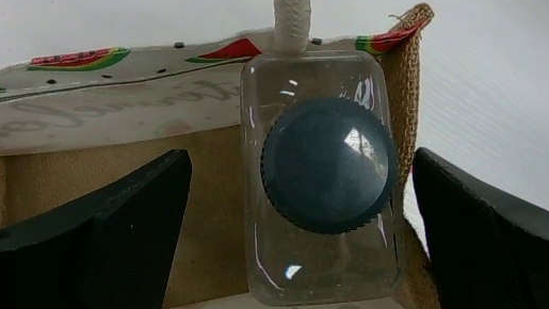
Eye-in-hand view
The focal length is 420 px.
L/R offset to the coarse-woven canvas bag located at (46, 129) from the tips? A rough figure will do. left by 0.12 meters
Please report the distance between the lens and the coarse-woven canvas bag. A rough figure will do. 0.19 meters
